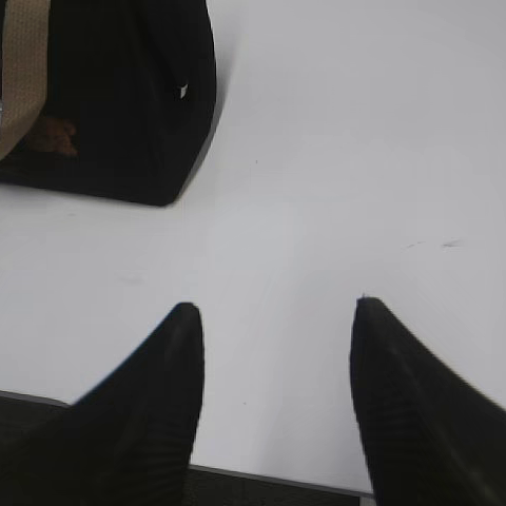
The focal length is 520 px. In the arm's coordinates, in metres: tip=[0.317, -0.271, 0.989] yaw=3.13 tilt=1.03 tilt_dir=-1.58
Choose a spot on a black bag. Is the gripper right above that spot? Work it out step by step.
Black bag: at (125, 95)
Spot straight below the gripper: (272, 492)
Gap right in the picture ≈ -0.097 m
Gap up in the picture ≈ 0.226 m
Picture right, in the arm's axes = (cos(yaw), sin(yaw)) = (cos(3.13), sin(3.13)) = (-1.000, 0.012)
Picture up, in the arm's axes = (-sin(yaw), cos(yaw)) = (-0.012, -1.000)
Move = gap right × picture right + gap up × picture up = -0.097 × (-1.000, 0.012) + 0.226 × (-0.012, -1.000) = (0.094, -0.227) m
Target = tip + move = (0.317, -0.271) + (0.094, -0.227) = (0.411, -0.498) m
Distance to move = √(0.094² + (-0.227)²) = 0.246 m
Lined up (within 0.02 m)? 0.246 ≥ 0.02, so no
